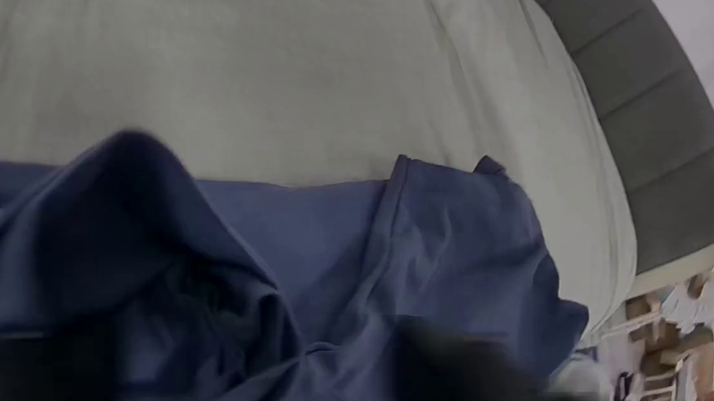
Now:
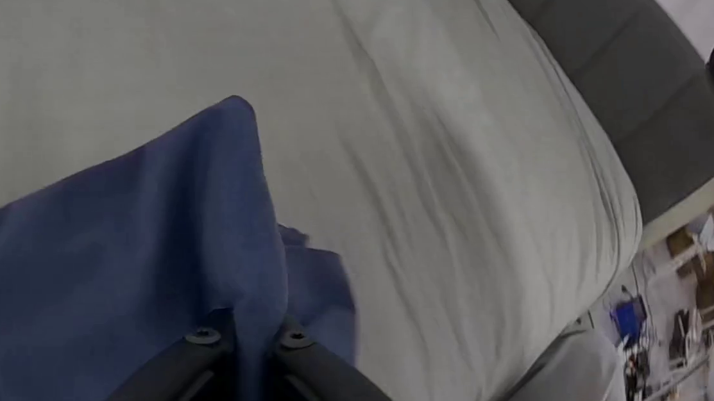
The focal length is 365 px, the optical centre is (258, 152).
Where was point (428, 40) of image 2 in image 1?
[492, 43]
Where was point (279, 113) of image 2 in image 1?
[377, 71]
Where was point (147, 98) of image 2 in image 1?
[248, 14]
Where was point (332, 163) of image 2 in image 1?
[421, 137]
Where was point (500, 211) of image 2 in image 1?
[539, 225]
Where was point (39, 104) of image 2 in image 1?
out of view
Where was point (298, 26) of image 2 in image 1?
out of view
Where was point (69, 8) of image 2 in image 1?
out of view
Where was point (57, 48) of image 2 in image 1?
out of view
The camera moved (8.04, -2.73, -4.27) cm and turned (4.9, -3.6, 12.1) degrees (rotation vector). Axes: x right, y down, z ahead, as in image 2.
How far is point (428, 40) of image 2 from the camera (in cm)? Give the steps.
Match in image 1: (492, 43)
Lens distortion: too large to triangulate
Depth: about 47.8 cm
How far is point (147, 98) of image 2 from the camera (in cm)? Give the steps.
Match in image 1: (248, 14)
Lens distortion: small
Corrected for the turn = (248, 14) rotated by (-4.9, 3.6, -12.1) degrees = (246, 51)
Disparity in x = 246 - 147 = 99 px
Pixels from centre = 246 - 258 = -12 px
Depth = (focal length * move right - pixels from centre * move ahead) / disparity = (365 * 8.04 - (-12) * (-4.27)) / 99 = (2934.6 - 51.24) / 99 = 2883.36 / 99 = 29.1 cm
